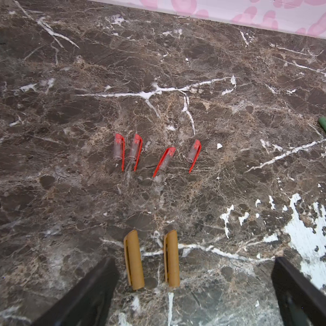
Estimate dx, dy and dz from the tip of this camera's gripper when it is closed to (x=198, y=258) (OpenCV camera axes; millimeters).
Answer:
(32, 64, 138)

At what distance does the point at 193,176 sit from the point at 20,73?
0.285m

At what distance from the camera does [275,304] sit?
0.216 m

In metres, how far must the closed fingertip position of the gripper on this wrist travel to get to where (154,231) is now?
0.152

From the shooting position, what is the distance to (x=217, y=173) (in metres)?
0.272

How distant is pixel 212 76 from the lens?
337mm

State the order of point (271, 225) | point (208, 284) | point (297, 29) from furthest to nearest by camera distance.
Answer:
1. point (297, 29)
2. point (271, 225)
3. point (208, 284)

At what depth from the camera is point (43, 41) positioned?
32.5 centimetres

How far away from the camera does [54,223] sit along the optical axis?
23.6 centimetres

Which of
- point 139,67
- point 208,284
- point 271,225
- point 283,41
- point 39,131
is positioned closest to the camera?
point 208,284

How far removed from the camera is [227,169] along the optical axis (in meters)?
0.275

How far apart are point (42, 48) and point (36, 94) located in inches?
3.28

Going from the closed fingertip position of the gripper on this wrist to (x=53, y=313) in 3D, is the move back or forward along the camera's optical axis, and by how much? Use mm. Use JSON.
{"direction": "back", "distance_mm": 26}

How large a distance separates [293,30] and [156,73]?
0.423 metres

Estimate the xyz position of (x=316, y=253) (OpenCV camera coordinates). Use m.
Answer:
(0.231, 0.128, 0.240)

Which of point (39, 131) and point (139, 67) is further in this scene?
point (139, 67)

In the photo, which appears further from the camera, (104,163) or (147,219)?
(104,163)

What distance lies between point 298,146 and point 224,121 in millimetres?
147

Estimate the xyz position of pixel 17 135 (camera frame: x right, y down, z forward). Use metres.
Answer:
(-0.182, -0.034, 0.269)

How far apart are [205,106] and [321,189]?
24.3 centimetres

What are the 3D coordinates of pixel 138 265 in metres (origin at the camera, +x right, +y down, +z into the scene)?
(-0.026, 0.109, 0.217)

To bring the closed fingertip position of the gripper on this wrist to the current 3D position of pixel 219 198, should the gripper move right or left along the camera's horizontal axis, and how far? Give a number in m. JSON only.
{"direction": "right", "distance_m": 0.069}

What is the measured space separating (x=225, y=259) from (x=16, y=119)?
326mm

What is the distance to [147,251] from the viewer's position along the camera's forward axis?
0.760 ft

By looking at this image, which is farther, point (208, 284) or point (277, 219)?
point (277, 219)

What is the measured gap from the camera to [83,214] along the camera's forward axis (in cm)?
24.1

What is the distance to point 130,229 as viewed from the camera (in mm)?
239
